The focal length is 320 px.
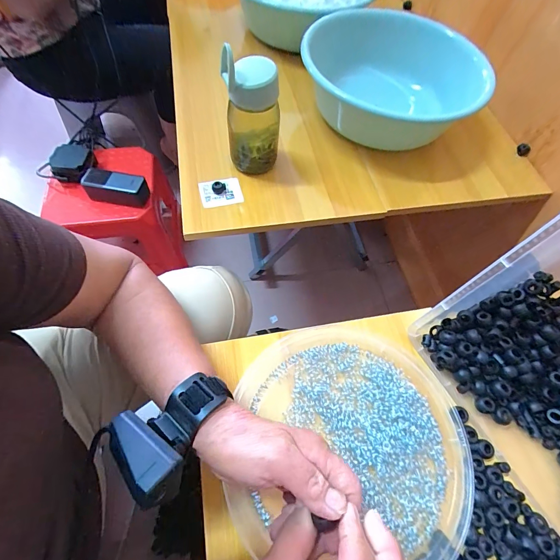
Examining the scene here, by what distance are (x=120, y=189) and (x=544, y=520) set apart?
0.803 metres

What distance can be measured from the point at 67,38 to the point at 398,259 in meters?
0.995

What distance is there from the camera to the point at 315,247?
926mm

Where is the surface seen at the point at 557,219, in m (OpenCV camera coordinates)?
(0.192, -0.042, 0.218)

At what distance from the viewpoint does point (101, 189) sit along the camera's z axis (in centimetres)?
67.2

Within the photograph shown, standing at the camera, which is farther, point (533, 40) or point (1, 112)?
point (1, 112)

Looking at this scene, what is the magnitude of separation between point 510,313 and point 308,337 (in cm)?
22.8

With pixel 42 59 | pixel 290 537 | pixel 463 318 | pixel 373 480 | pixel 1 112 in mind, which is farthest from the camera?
pixel 1 112

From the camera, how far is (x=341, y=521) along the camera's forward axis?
0.666 feet

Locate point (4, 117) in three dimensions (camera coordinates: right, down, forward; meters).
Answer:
(-1.047, -0.618, 1.198)

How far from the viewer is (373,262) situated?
3.392 ft

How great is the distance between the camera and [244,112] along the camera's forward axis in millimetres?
398

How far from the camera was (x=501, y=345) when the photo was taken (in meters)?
0.342

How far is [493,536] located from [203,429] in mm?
282

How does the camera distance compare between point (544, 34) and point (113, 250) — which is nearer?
point (113, 250)

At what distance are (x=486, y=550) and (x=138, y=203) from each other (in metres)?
0.776

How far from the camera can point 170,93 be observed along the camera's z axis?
70.8cm

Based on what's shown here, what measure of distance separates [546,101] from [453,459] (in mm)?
590

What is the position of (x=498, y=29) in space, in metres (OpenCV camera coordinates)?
(0.414, -0.475, 0.598)

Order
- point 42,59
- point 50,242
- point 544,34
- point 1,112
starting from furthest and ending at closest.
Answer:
1. point 1,112
2. point 42,59
3. point 544,34
4. point 50,242

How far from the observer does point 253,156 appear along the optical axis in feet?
1.522

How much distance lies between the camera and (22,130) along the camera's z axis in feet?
4.062

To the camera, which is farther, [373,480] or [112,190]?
[112,190]
